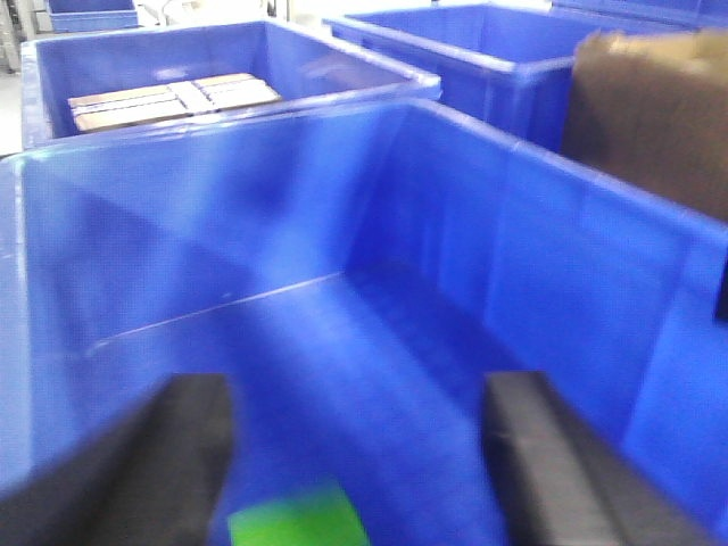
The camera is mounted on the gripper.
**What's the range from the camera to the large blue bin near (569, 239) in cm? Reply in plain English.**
The depth is 35.5 cm.

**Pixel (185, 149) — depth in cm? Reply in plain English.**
41.1 cm.

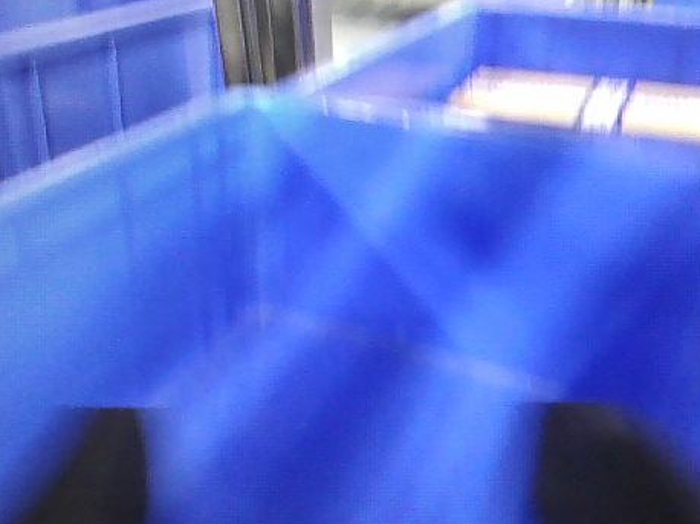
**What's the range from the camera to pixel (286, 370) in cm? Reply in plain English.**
The depth is 48.7 cm.

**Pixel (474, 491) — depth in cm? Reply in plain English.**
40.3 cm.

